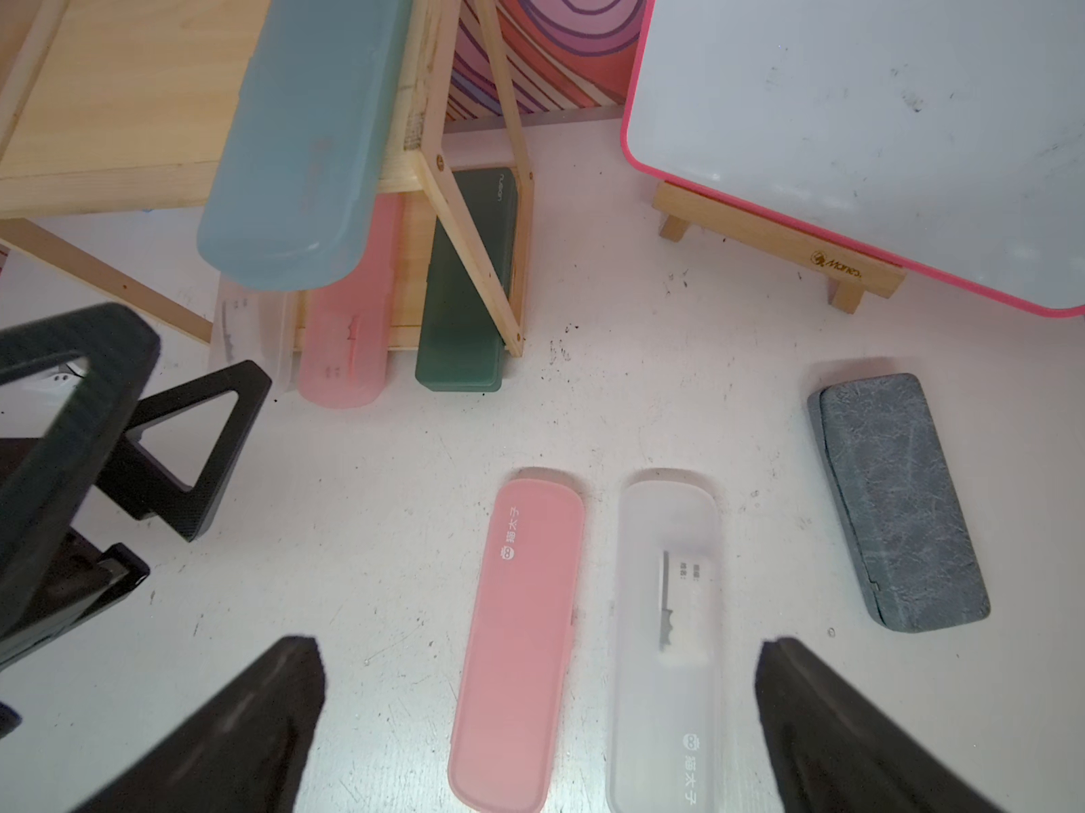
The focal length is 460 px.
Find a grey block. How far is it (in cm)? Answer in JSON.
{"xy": [900, 501], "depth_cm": 31.4}
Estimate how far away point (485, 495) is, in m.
0.39
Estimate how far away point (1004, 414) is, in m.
0.35
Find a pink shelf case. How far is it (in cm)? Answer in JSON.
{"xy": [348, 336], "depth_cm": 40.6}
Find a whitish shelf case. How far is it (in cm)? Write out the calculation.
Pixel: (253, 329)
Edge pixels: (212, 329), (294, 338)
Apparent span = √((294 - 212)² + (338 - 329)²) = 82 px
Real span ≈ 7.7 cm
Depth = focal length · real span / apparent span = 460 · 7.7 / 82 = 43.2 cm
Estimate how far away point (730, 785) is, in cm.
31.1
